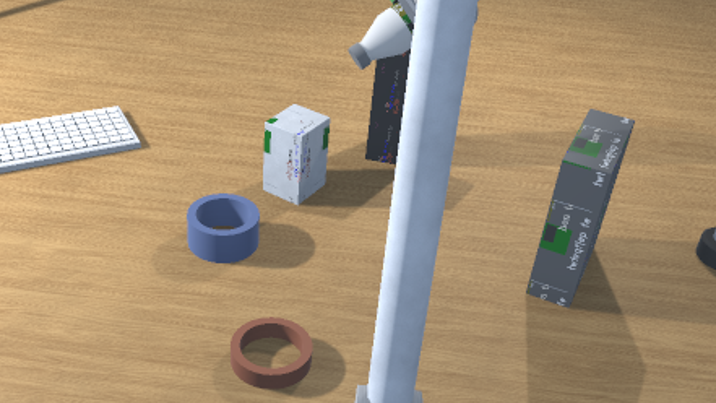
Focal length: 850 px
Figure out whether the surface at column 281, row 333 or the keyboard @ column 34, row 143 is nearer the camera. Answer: surface at column 281, row 333
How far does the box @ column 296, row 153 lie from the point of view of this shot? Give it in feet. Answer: 4.1
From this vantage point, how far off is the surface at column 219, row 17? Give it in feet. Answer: 6.1
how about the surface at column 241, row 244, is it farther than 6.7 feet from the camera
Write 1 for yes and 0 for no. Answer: 0
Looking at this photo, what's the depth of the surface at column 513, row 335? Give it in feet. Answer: 3.6
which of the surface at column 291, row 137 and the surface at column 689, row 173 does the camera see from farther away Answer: surface at column 689, row 173
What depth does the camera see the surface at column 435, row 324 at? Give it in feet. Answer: 3.6
